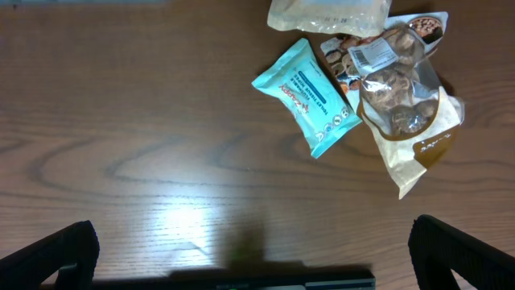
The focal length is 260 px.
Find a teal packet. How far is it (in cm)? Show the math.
Pixel: (294, 80)
Endpoints: (278, 60), (342, 136)
Size in the image = √((342 − 278)² + (136 − 60)²) = 99 px
Actual size ≈ 12.4 cm
Distance from the camera = focal length × actual size / size in the image = 260 × 12.4 / 99 = 32.6 cm
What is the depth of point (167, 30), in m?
0.33
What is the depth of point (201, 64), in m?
0.33
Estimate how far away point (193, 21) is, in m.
0.33
